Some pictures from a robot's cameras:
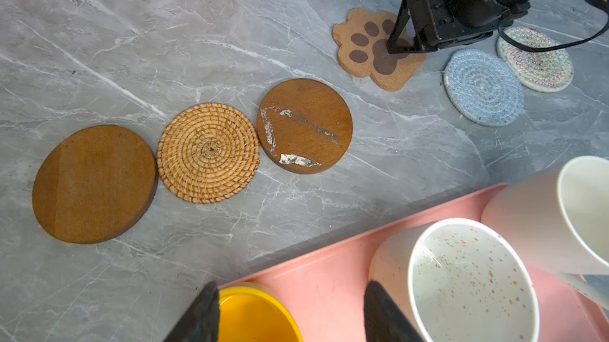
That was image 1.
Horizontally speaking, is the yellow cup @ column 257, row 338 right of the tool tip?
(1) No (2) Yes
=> 1
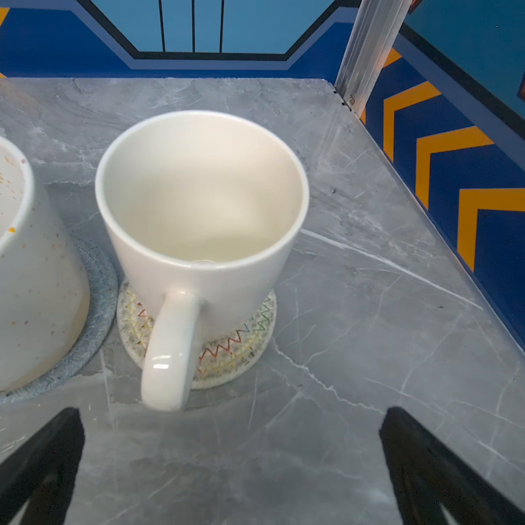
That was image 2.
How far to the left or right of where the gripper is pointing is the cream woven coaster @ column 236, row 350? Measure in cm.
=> right by 0.2 centimeters
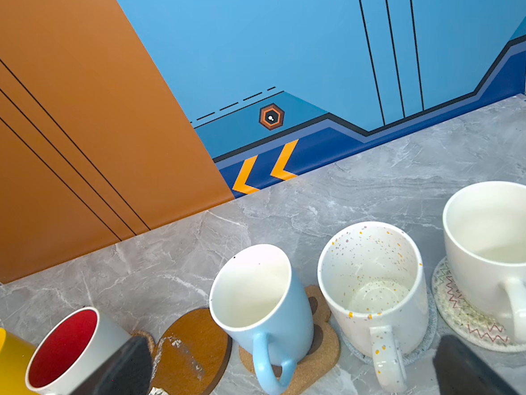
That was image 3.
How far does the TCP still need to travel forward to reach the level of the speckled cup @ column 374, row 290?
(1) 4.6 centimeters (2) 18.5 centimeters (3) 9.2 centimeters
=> 2
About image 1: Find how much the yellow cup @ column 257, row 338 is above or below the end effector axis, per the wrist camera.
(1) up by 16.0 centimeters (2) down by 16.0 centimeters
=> 2
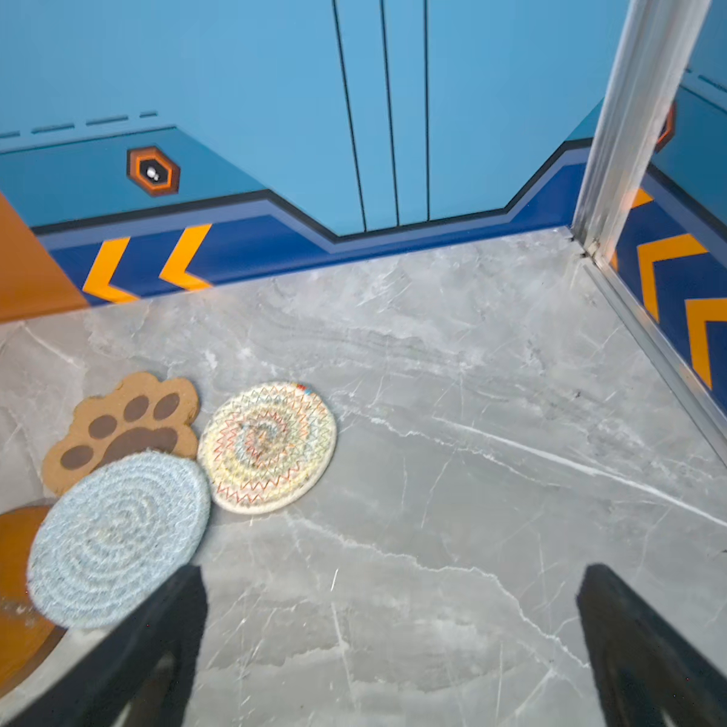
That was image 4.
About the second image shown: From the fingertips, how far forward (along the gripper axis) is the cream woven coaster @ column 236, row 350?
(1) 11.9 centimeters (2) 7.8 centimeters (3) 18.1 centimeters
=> 2
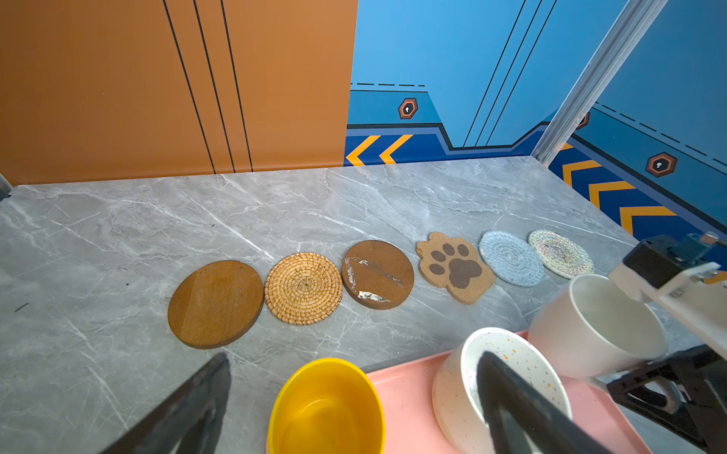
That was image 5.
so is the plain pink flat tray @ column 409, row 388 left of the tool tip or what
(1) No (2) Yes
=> 1
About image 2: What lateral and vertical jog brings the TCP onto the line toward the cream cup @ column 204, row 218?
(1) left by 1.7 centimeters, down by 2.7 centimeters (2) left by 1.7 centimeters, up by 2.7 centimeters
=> 2
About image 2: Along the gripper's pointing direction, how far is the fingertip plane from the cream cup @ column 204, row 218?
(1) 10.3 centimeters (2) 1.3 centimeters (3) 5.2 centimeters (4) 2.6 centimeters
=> 1
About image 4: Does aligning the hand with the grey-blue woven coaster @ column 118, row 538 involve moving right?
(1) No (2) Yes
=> 1
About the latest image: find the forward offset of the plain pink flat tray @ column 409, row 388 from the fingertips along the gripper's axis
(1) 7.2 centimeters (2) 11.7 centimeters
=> 2
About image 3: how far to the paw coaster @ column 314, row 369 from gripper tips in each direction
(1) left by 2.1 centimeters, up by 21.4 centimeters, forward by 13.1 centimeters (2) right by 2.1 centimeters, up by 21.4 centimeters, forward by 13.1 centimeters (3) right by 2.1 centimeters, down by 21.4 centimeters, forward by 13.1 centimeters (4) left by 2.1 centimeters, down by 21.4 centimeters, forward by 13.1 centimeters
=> 3
